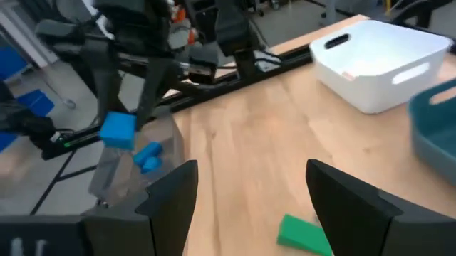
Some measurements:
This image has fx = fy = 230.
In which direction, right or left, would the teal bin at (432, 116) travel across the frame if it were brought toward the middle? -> Left.
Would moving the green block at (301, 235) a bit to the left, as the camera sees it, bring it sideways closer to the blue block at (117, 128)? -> Yes.
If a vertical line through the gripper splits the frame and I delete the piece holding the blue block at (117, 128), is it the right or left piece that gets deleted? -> Left.
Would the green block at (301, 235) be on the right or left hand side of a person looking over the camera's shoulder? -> Right.
